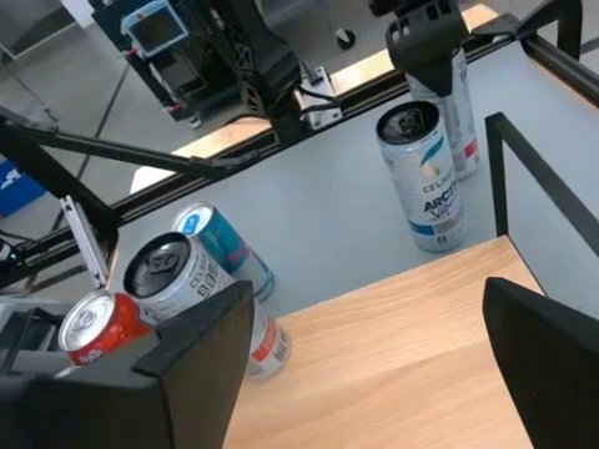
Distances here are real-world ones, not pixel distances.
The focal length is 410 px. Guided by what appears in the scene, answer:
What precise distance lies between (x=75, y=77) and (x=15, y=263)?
4810mm

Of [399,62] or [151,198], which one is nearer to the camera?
[399,62]

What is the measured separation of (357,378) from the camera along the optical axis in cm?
33.4

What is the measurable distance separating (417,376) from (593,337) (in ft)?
0.891

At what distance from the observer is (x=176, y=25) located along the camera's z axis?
234.3 centimetres

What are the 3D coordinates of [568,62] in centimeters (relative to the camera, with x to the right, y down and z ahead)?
(34.4, -20.7, 49.3)

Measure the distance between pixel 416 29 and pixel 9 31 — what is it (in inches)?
228.19

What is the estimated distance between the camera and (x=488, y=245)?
357 mm

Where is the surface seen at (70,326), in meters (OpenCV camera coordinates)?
(-0.189, 0.084, 0.339)

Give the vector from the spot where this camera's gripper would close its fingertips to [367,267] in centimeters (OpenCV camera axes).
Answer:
(6.0, 2.9, 34.0)

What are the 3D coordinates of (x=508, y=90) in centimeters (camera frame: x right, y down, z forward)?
(28.2, -18.1, 52.6)

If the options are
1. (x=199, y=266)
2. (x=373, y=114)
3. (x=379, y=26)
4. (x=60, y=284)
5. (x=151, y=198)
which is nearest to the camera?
(x=199, y=266)

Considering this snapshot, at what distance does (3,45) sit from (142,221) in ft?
17.527

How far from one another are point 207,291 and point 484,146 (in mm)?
380

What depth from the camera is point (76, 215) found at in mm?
662

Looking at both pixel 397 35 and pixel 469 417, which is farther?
pixel 397 35

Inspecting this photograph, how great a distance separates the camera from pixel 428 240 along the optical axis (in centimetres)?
41.1

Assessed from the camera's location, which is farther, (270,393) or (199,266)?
(270,393)

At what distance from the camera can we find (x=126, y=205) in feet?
2.453

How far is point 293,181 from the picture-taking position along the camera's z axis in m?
0.592

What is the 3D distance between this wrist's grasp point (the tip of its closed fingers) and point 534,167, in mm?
181

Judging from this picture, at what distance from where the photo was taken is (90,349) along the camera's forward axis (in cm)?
31.7

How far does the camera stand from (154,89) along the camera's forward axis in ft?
8.793

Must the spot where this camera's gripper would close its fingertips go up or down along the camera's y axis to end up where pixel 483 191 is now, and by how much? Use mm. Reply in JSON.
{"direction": "up", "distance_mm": 57}

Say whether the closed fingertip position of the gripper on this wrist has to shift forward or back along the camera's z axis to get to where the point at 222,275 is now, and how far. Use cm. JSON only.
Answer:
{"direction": "forward", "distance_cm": 19.8}

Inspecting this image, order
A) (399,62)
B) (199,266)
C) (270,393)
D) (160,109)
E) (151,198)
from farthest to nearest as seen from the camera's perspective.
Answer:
1. (160,109)
2. (151,198)
3. (270,393)
4. (399,62)
5. (199,266)

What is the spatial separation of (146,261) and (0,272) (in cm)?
64.7
